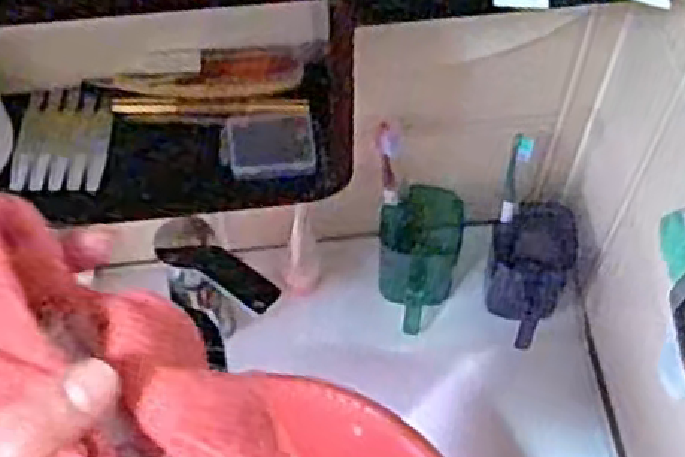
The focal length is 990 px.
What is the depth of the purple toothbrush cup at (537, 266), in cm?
91.7
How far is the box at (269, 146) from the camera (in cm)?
69.0
